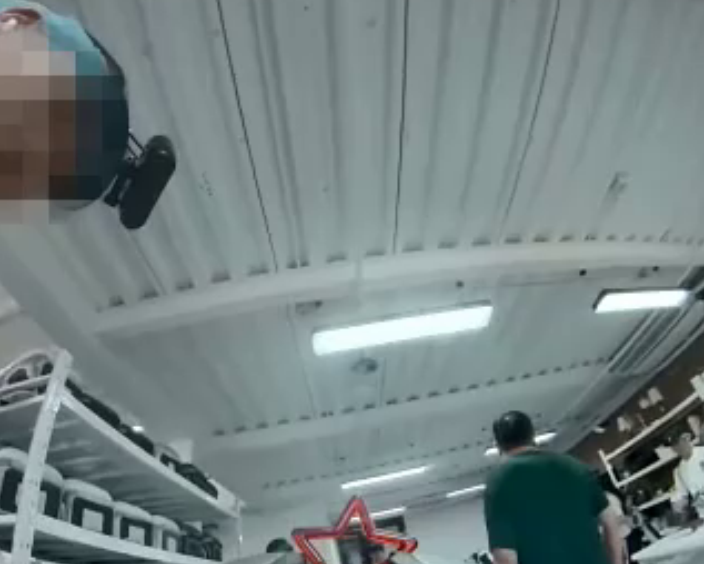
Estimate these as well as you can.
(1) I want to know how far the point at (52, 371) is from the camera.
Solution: around 0.90 metres
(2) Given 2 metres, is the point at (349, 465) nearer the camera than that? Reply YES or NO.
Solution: NO
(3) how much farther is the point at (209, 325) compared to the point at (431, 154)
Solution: around 0.45 metres
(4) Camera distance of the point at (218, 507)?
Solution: around 1.92 metres
